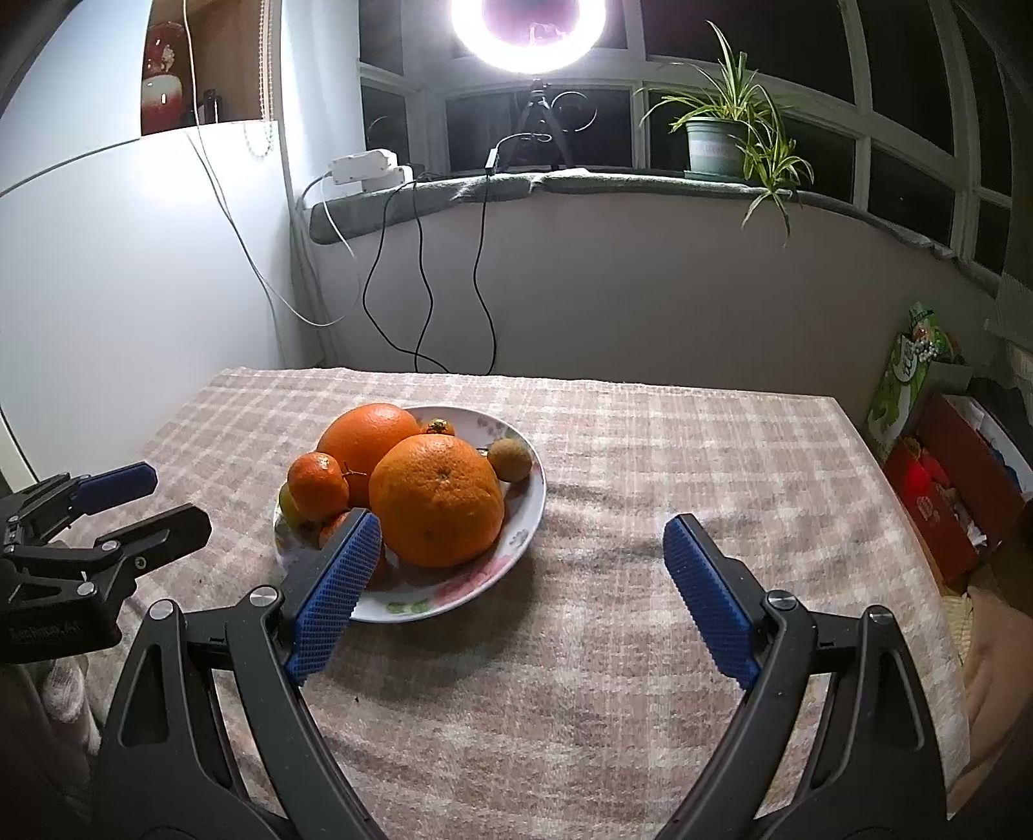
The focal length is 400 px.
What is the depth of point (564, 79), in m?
0.94
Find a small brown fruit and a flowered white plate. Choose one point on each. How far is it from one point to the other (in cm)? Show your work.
Small brown fruit: at (511, 459), depth ≈ 23.1 cm
Flowered white plate: at (527, 517), depth ≈ 21.3 cm
Difference in the image plane ≈ 3.2 cm
Depth difference = 23.1 - 21.3 = 1.8 cm
Total distance = √(difference in the image plane² + depth difference²) = √(3.2² + 1.8²) = 3.7 cm
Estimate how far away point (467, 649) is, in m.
0.17
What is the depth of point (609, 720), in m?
0.14
